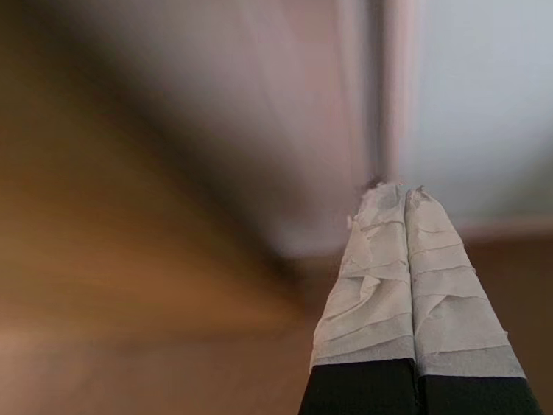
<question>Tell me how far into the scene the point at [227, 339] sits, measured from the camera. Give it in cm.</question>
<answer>83.8 cm.</answer>
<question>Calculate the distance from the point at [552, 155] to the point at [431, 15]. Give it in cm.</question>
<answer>28.9 cm.</answer>
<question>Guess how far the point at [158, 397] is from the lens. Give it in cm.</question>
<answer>82.2 cm.</answer>
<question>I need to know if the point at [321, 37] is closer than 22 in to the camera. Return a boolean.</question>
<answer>True</answer>
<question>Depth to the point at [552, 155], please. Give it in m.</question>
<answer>0.514 m.</answer>
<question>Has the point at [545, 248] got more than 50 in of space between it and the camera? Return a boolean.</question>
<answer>False</answer>
